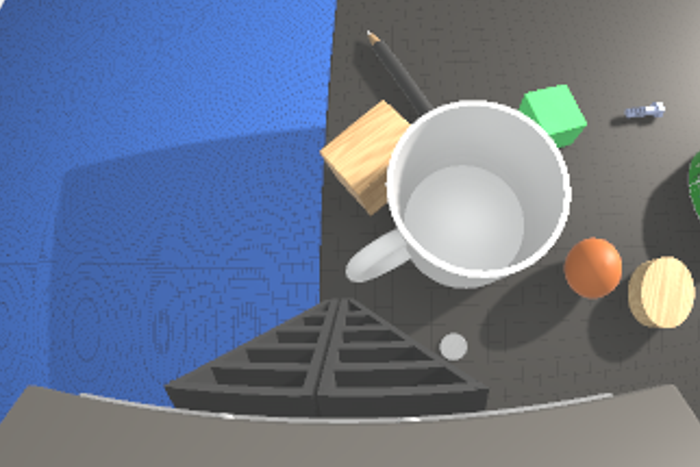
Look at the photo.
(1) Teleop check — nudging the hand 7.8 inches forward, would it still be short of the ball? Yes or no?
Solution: no
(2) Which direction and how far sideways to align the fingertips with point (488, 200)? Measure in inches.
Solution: right: 3.4 inches
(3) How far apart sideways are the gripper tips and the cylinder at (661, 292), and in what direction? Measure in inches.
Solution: right: 8.2 inches
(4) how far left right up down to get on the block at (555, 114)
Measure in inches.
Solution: right: 5.2 inches, then up: 1.9 inches
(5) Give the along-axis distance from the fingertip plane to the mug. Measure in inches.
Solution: about 6.0 inches
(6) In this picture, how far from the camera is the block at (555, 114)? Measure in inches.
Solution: about 9.1 inches
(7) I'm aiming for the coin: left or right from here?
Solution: right
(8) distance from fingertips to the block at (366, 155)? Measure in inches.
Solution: about 5.1 inches
